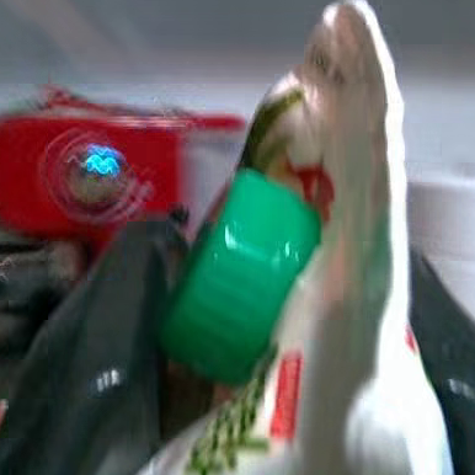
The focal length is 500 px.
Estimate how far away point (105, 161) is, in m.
0.39
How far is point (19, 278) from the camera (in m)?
0.42
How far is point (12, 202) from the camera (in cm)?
37.6
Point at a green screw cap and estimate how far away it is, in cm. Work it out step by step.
Position in the image: (245, 262)
Edge pixels: (195, 370), (284, 186)
Apparent size = sqrt((284 - 195)^2 + (370 - 186)^2) = 204 px
True size: about 2.7 cm
Depth = focal length * true size / apparent size = 500 * 2.7 / 204 = 6.6 cm
